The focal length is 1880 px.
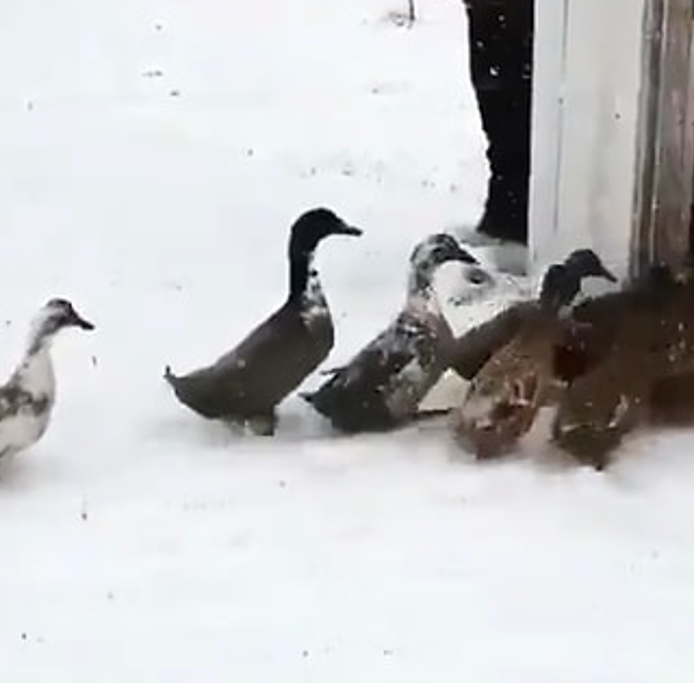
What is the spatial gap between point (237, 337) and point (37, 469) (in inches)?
57.0

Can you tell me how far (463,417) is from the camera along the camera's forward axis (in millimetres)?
5618

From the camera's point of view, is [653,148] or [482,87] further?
[482,87]

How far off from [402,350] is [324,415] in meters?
0.32

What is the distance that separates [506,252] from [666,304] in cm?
211

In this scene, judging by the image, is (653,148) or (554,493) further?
(653,148)

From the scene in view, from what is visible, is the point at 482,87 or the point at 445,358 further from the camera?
the point at 482,87

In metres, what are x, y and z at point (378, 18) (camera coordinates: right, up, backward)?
(0.25, 2.60, -15.06)

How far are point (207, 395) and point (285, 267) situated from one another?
219cm

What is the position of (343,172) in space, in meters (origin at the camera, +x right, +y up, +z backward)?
(-0.02, 0.89, -9.88)

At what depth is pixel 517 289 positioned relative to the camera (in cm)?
723

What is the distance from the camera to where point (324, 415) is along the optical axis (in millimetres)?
5890

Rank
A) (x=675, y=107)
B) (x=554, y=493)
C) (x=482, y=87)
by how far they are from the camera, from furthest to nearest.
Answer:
1. (x=482, y=87)
2. (x=675, y=107)
3. (x=554, y=493)

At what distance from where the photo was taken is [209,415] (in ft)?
19.2

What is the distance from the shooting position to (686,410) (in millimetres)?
5834

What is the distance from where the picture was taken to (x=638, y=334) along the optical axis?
226 inches

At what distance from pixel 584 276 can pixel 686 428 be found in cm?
66

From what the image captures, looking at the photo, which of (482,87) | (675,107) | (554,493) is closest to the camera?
(554,493)

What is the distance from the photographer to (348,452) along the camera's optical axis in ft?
18.8

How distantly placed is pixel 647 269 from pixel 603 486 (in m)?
1.33

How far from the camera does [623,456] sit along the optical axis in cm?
559

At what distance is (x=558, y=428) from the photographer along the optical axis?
5494 mm

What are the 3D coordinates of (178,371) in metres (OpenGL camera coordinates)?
(-0.59, -0.11, -6.59)
